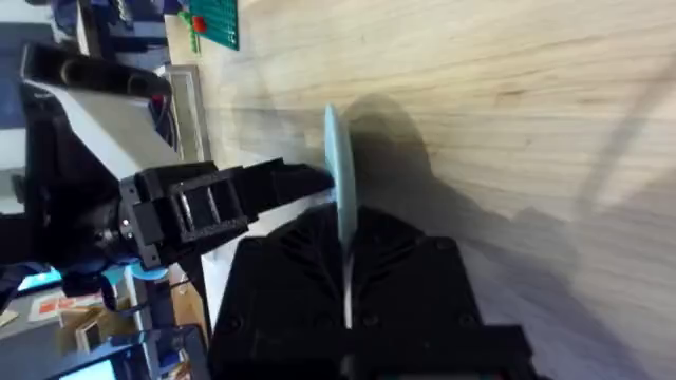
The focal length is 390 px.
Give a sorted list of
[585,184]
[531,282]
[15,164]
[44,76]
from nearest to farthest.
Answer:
[585,184]
[531,282]
[44,76]
[15,164]

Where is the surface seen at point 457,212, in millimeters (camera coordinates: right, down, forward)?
(56, 14, 189)

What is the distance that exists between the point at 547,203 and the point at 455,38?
8.1 centimetres

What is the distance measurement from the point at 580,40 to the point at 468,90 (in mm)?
48

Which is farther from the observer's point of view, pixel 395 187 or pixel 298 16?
pixel 298 16

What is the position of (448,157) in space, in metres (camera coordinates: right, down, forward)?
(0.051, -0.013, 0.187)

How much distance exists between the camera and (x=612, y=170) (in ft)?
0.424

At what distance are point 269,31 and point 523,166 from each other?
0.811 ft

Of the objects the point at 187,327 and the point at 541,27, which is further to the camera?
the point at 187,327

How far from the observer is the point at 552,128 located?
14.3cm

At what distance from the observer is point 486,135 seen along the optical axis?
0.167 metres

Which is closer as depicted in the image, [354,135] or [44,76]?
[354,135]

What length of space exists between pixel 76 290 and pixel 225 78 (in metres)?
0.256

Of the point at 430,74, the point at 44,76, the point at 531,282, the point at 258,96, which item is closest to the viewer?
the point at 531,282

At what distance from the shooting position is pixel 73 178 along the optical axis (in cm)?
30.3

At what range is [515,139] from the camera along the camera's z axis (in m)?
0.156

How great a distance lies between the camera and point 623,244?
131 millimetres

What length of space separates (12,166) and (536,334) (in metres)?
4.172

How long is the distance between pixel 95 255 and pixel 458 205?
268 millimetres

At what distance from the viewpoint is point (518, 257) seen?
0.165 m

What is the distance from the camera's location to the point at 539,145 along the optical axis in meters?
0.149

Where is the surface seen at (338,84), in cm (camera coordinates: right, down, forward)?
(-0.3, -6.6, 25.4)

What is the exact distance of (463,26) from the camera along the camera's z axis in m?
0.168
